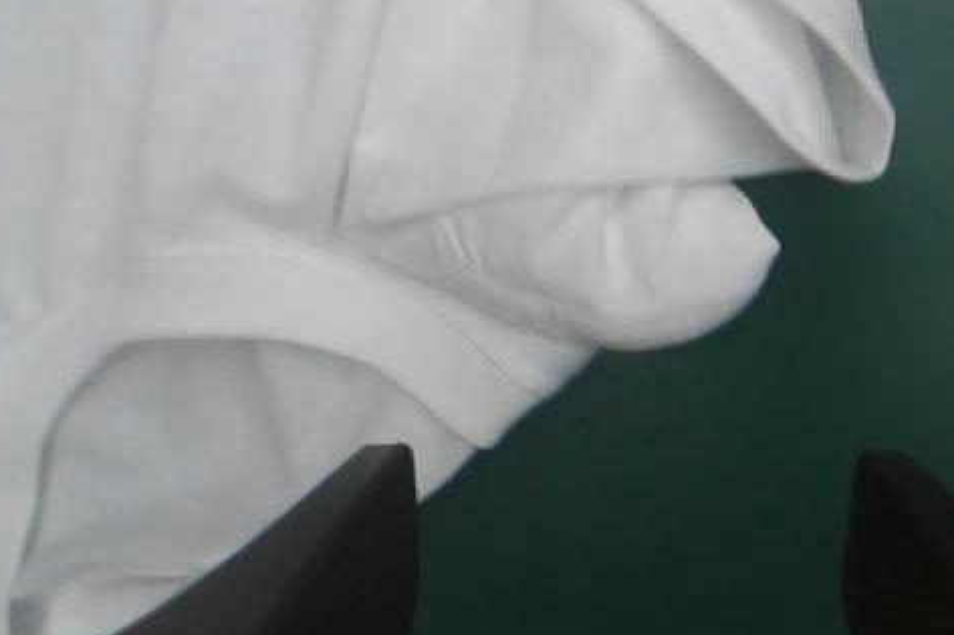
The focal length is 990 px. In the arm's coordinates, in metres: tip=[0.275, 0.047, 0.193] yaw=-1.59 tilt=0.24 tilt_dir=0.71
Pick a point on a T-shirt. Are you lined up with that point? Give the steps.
T-shirt: at (644, 263)
Where the gripper would land: (704, 304)
Offset right in the image ≈ -0.015 m
Offset up in the image ≈ 0.010 m
Image right, in the arm's axes = (cos(yaw), sin(yaw)) = (cos(-1.59), sin(-1.59)) = (-0.019, -1.000)
Image up, in the arm's axes = (-sin(yaw), cos(yaw)) = (1.000, -0.019)
Move = offset right × image right + offset up × image up = -0.015 × (-0.019, -1.000) + 0.010 × (1.000, -0.019) = (0.010, 0.015) m
New position = tip + move = (0.275, 0.047) + (0.010, 0.015) = (0.285, 0.062) m
Length of the move = √(0.010² + 0.015²) = 0.018 m
Lined up (within 0.02 m)? 0.018 < 0.02, so yes
